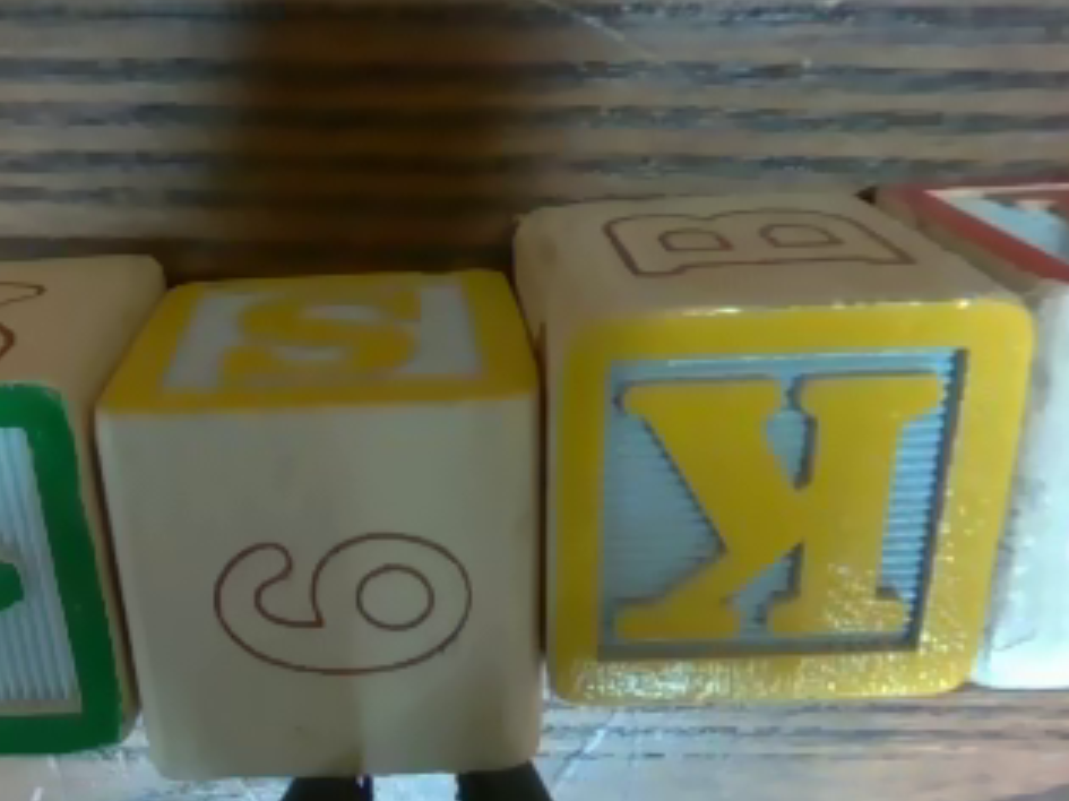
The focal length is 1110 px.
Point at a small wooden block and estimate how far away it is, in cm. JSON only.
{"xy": [789, 358], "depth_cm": 6.9}
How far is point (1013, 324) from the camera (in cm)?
6.7
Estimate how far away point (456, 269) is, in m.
0.097
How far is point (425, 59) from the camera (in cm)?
9.0
